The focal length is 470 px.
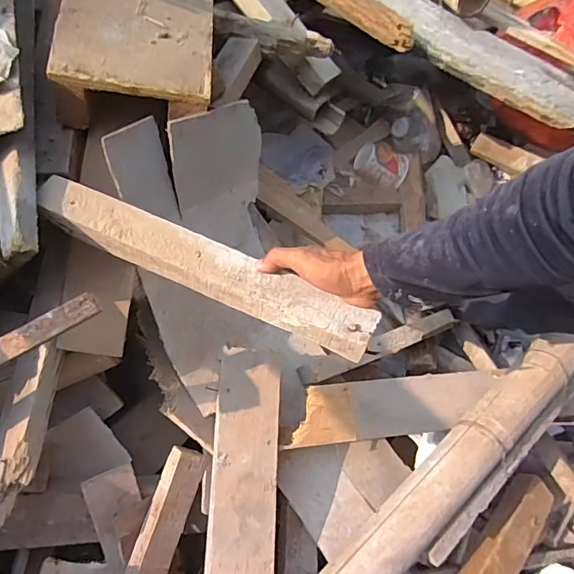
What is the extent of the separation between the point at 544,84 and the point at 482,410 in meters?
0.705

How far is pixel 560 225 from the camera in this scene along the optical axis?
0.373 meters

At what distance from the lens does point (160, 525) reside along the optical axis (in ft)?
2.335

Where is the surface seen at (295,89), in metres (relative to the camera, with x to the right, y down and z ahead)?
(0.013, -0.397, 0.980)

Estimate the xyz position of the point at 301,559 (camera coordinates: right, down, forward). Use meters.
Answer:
(0.022, 0.450, 0.751)

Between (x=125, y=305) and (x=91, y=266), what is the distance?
81mm

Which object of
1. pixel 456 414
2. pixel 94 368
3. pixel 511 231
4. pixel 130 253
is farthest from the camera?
pixel 456 414

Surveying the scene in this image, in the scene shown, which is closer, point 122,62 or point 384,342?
point 122,62

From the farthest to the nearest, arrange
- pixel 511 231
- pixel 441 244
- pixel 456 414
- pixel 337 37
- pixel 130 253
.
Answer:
pixel 337 37 > pixel 456 414 > pixel 130 253 > pixel 441 244 > pixel 511 231

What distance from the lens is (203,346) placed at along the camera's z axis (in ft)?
2.630

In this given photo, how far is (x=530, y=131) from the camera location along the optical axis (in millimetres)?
1402

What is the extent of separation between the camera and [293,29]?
891 millimetres

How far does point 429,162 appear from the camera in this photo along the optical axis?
4.601 ft

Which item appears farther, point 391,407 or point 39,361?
point 391,407

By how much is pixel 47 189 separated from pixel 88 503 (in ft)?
1.608

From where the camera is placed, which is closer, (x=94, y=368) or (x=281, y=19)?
(x=94, y=368)

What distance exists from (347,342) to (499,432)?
0.391 metres

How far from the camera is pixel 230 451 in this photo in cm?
71.9

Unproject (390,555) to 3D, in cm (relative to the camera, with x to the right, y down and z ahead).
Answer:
(14.5, 38.2, 65.9)

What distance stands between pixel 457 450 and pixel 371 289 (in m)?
0.386

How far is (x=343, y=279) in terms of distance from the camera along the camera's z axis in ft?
1.665

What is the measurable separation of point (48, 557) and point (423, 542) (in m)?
0.585

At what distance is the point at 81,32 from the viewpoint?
0.605 m
